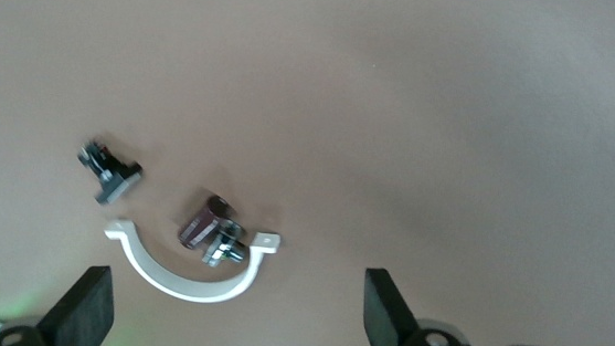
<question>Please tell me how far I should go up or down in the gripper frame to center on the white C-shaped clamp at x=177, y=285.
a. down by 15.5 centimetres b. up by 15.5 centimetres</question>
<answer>a</answer>
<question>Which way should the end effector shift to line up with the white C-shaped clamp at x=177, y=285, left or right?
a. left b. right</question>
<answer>a</answer>
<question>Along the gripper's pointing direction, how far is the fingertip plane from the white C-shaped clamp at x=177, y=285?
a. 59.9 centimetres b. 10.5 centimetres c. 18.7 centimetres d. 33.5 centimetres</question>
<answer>d</answer>
